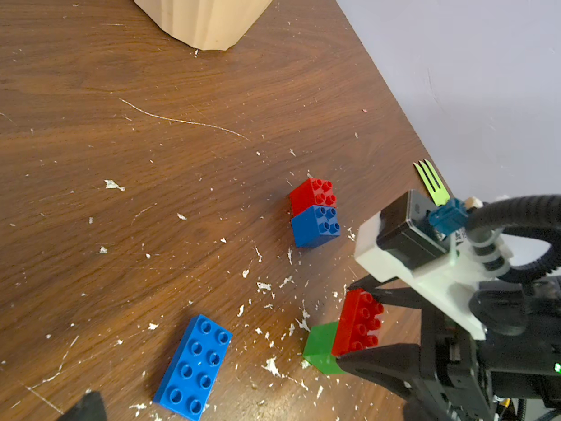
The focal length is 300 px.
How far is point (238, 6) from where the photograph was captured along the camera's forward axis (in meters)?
0.321

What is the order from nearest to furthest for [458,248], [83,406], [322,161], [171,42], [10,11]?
[83,406]
[458,248]
[10,11]
[171,42]
[322,161]

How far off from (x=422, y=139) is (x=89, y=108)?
65.1cm

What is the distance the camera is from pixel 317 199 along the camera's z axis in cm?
33.5

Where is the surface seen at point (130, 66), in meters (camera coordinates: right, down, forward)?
(-0.151, -0.134, 0.294)

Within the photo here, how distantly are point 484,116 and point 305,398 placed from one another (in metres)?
0.601

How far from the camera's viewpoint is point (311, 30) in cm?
56.9

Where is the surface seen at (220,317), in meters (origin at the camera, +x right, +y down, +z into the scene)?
(-0.053, 0.087, 0.256)

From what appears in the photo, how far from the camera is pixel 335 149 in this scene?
18.55 inches

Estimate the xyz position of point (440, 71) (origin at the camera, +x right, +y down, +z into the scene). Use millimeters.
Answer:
(309, -254, 640)

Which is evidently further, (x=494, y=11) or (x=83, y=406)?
(x=494, y=11)

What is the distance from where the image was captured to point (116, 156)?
25.1cm

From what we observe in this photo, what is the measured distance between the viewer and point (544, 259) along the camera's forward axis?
0.630 feet

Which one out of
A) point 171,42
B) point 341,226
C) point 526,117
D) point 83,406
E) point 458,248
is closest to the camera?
point 83,406

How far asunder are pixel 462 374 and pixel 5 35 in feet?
1.315

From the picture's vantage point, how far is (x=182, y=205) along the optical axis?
0.896 feet

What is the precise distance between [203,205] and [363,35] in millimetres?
591

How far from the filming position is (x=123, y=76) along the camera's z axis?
285 millimetres

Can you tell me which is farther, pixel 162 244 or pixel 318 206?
pixel 318 206

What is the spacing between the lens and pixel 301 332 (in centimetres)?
30.5

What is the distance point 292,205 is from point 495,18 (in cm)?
51.1

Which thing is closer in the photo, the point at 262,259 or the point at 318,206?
the point at 262,259

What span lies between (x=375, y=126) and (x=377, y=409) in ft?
1.419
